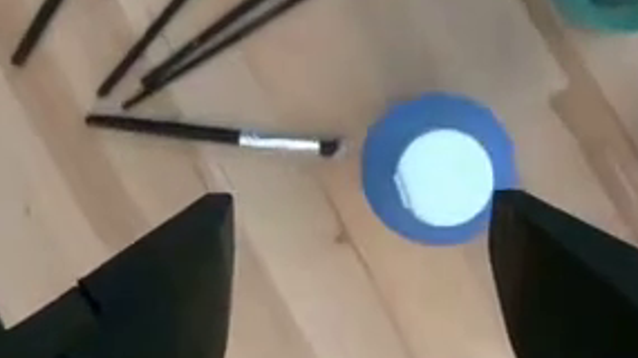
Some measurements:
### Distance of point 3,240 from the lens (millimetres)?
391 millimetres

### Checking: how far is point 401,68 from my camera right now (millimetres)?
363 millimetres

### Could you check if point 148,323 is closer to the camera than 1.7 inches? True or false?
false

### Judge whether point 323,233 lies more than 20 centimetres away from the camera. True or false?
true

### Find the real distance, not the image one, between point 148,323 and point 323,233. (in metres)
0.307 metres

